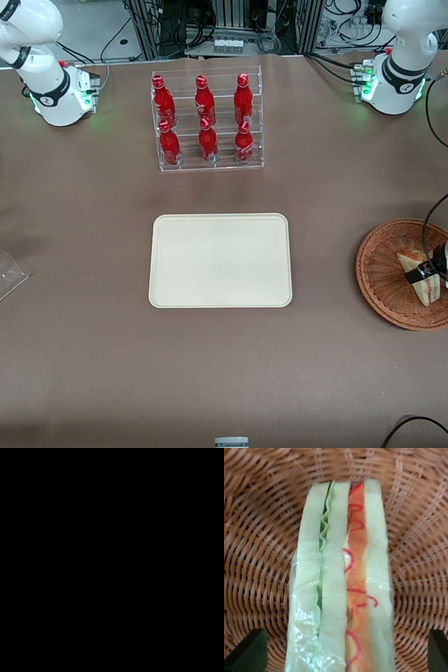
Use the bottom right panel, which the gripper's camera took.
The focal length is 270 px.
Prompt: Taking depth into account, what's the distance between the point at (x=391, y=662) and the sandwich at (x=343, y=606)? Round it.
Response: About 3 cm.

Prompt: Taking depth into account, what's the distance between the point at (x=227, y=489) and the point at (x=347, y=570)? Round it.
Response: About 11 cm.

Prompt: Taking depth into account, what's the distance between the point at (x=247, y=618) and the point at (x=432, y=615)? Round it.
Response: About 15 cm.

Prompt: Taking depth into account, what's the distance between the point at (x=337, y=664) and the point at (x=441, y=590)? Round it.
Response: About 13 cm.

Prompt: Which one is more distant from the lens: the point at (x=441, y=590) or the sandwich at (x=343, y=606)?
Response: The point at (x=441, y=590).

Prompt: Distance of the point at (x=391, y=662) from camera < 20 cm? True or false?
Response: True.

